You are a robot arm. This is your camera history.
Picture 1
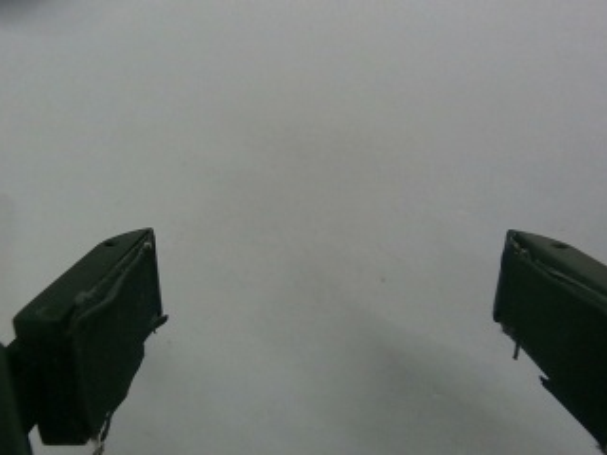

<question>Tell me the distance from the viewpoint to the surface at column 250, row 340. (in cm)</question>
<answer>Around 14 cm.</answer>
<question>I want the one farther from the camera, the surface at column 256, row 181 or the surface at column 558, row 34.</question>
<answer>The surface at column 558, row 34, it's more distant.</answer>
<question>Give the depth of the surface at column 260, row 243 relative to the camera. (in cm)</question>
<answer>I'd estimate 15 cm.</answer>
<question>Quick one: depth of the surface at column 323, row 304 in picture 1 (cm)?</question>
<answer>Approximately 14 cm.</answer>
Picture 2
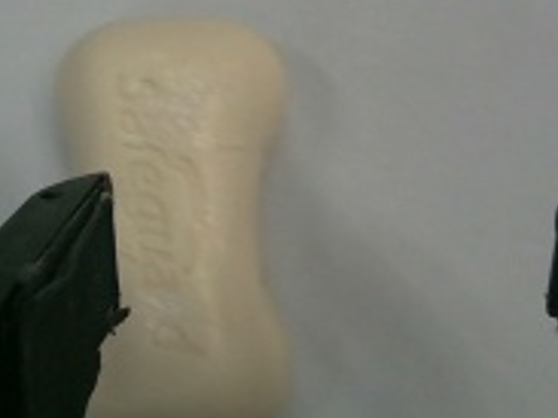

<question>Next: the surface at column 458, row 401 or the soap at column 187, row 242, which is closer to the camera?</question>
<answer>The soap at column 187, row 242 is nearer.</answer>
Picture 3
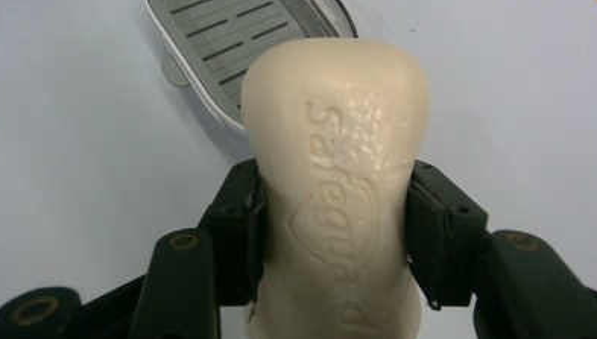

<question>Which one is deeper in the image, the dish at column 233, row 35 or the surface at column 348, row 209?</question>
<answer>The dish at column 233, row 35 sits farther back.</answer>
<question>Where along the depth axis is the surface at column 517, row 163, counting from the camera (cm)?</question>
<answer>Estimated at 22 cm.</answer>
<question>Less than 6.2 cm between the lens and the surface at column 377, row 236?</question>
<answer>no</answer>
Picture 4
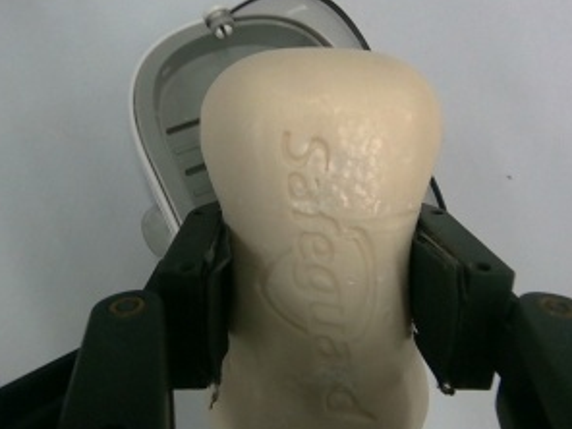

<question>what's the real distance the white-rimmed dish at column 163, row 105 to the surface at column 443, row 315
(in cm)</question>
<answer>I get 12 cm.</answer>
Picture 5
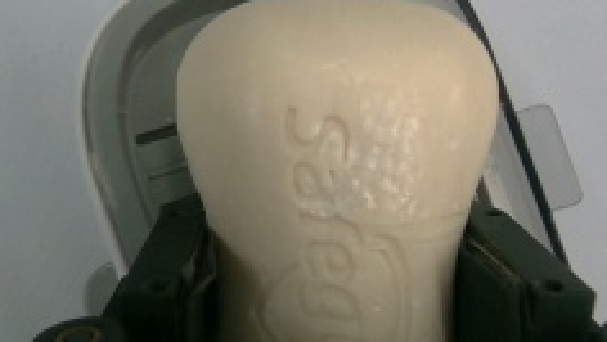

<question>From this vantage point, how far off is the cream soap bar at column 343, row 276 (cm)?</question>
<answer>I'd say 8 cm.</answer>
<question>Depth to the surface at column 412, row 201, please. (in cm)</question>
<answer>Maybe 8 cm.</answer>
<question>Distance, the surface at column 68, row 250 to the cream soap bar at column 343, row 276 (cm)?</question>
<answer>11 cm or so.</answer>
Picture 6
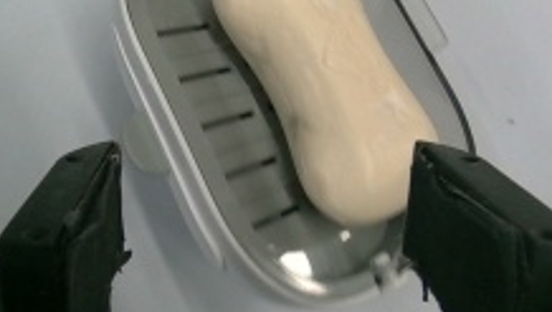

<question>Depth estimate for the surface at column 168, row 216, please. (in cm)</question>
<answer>Somewhere near 20 cm.</answer>
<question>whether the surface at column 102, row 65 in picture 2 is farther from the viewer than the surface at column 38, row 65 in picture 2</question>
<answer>no</answer>
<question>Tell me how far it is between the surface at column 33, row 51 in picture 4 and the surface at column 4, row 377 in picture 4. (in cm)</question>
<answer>Close to 15 cm.</answer>
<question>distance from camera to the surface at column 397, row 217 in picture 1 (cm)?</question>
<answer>Depth: 16 cm.</answer>
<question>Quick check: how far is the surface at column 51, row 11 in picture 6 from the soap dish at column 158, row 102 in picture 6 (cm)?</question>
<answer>I get 9 cm.</answer>
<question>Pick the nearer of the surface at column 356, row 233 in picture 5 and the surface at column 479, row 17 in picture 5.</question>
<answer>The surface at column 356, row 233 in picture 5 is closer to the camera.</answer>
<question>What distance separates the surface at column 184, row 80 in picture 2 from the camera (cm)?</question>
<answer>About 14 cm.</answer>
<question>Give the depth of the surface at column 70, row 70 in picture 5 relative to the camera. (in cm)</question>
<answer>Looks like 16 cm.</answer>
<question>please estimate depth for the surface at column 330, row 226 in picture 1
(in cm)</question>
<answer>Roughly 16 cm.</answer>
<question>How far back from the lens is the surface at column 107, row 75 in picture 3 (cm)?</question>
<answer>22 cm or so.</answer>
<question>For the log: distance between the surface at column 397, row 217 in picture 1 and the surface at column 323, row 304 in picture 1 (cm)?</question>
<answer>Close to 5 cm.</answer>
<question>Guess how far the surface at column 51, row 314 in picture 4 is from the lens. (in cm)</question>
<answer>18 cm, roughly.</answer>
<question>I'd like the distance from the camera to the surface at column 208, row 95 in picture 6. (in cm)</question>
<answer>Close to 17 cm.</answer>
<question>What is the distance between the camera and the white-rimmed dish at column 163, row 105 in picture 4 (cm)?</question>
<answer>Estimated at 15 cm.</answer>
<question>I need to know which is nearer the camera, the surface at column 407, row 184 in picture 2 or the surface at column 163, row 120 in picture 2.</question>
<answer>The nearer one is the surface at column 163, row 120 in picture 2.</answer>
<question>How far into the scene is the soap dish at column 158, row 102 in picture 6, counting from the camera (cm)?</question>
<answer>I'd estimate 15 cm.</answer>
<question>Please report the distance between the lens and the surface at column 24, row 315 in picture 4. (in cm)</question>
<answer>I'd estimate 18 cm.</answer>
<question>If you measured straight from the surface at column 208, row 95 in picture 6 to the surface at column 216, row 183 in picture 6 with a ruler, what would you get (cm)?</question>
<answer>Roughly 3 cm in a straight line.</answer>
